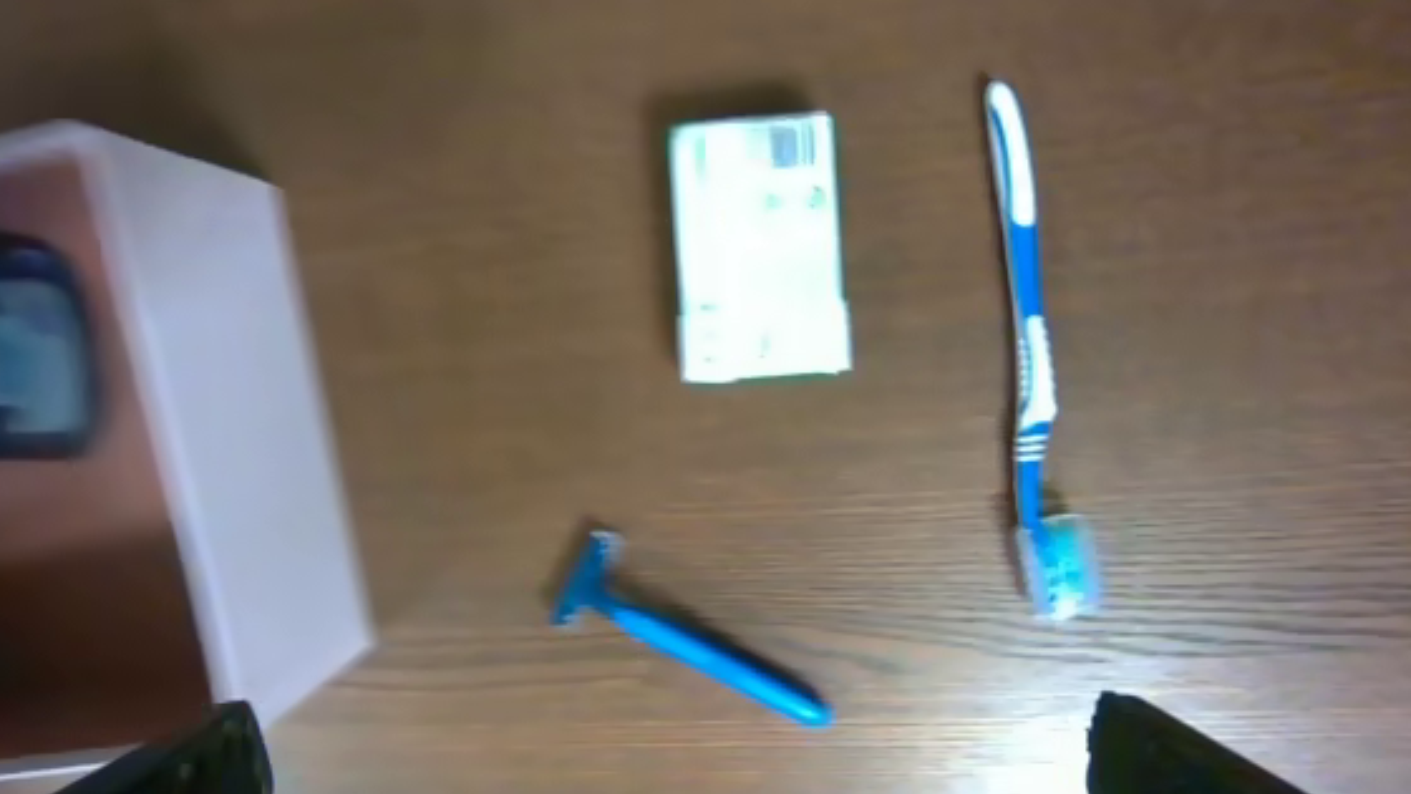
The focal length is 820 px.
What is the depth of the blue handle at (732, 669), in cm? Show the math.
Real span ≈ 9.5 cm
Edge pixels: (610, 607), (830, 719)
Apparent span = sqrt((830 - 610)^2 + (719 - 607)^2) = 247 px
Depth = focal length * real span / apparent span = 820 * 9.5 / 247 = 31.5 cm
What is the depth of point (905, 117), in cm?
29.4
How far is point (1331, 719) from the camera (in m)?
0.304
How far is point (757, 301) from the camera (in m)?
0.279
